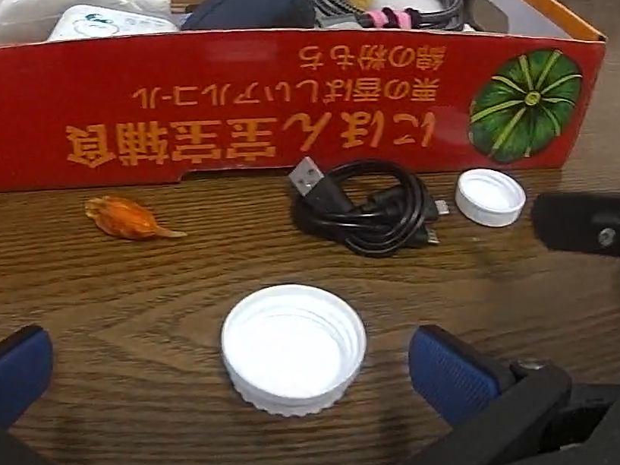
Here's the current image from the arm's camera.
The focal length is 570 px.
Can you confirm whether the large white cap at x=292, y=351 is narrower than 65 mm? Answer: yep
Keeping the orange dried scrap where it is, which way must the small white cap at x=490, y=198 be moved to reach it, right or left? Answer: left
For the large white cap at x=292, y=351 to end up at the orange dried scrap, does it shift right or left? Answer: left
